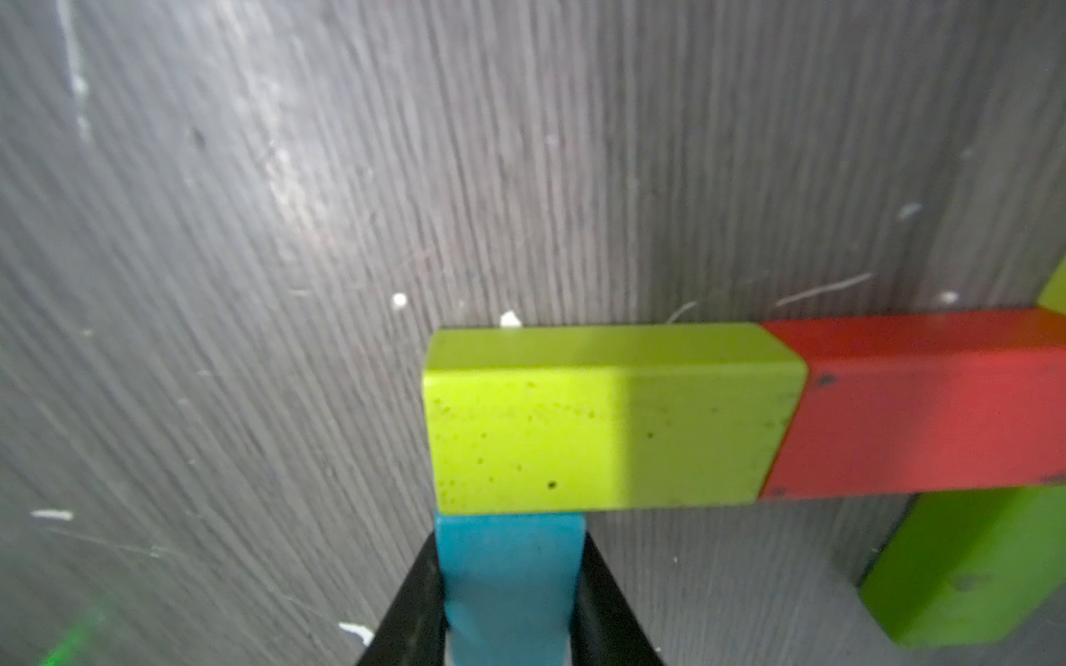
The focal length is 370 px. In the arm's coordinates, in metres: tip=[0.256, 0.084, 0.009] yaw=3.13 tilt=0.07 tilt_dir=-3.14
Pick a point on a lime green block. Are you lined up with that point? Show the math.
Lime green block: pixel (583, 417)
Where the gripper would land: (515, 548)
Error right in the picture ≈ 0.009 m
Error up in the picture ≈ 0.052 m
Picture right, in the arm's axes = (cos(yaw), sin(yaw)) = (cos(3.13), sin(3.13)) = (-1.000, 0.012)
Picture up, in the arm's axes = (-sin(yaw), cos(yaw)) = (-0.012, -1.000)
Move = error right × picture right + error up × picture up = 0.009 × (-1.000, 0.012) + 0.052 × (-0.012, -1.000) = (-0.010, -0.052) m
New position = tip + move = (0.256, 0.084) + (-0.010, -0.052) = (0.246, 0.032) m
Distance to move = √((-0.010)² + (-0.052)²) = 0.053 m
Lined up (within 0.02 m)? 0.053 ≥ 0.02, so no
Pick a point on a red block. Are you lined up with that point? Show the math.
Red block: pixel (934, 398)
Where the gripper would land: (515, 548)
Error right in the picture ≈ 0.066 m
Error up in the picture ≈ 0.054 m
Picture right, in the arm's axes = (cos(yaw), sin(yaw)) = (cos(3.13), sin(3.13)) = (-1.000, 0.012)
Picture up, in the arm's axes = (-sin(yaw), cos(yaw)) = (-0.012, -1.000)
Move = error right × picture right + error up × picture up = 0.066 × (-1.000, 0.012) + 0.054 × (-0.012, -1.000) = (-0.067, -0.053) m
New position = tip + move = (0.256, 0.084) + (-0.067, -0.053) = (0.189, 0.031) m
Distance to move = √((-0.067)² + (-0.053)²) = 0.085 m
Lined up (within 0.02 m)? 0.085 ≥ 0.02, so no
